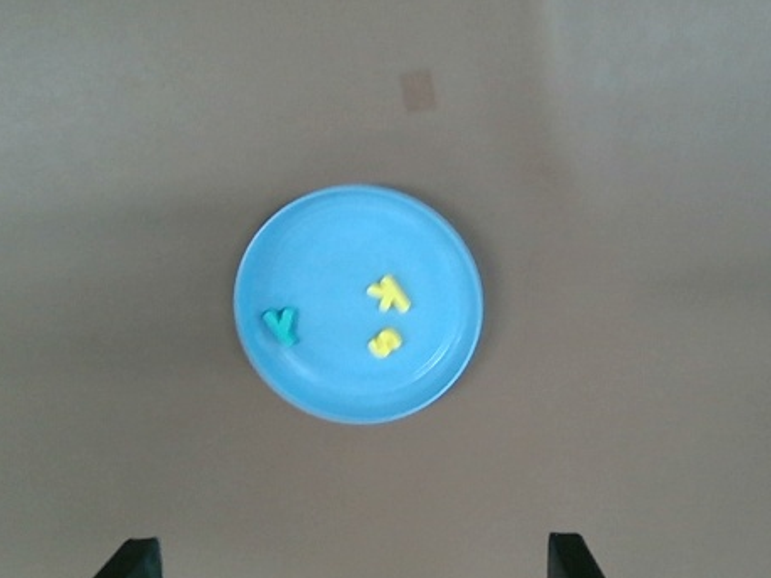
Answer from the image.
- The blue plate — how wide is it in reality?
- about 19.9 cm
